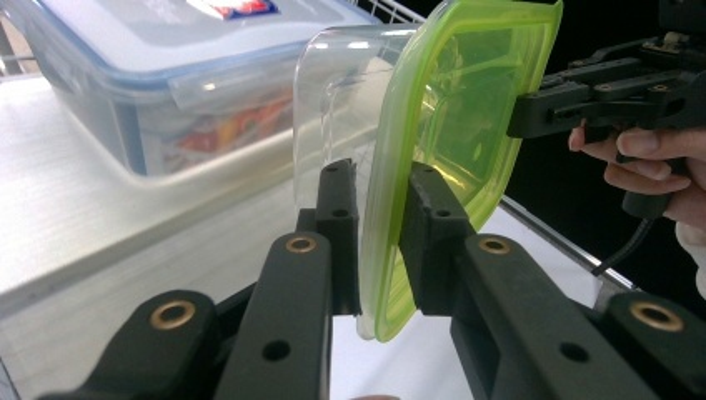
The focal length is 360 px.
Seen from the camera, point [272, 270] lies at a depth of 7 cm.
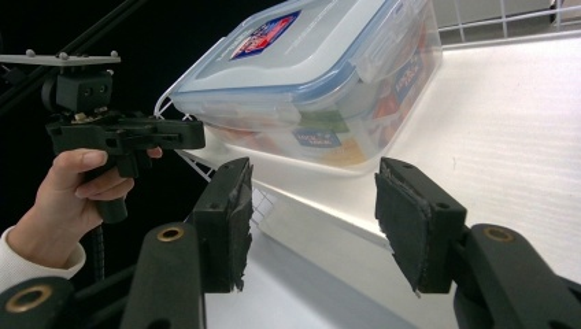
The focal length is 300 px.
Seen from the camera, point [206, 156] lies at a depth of 30 cm.
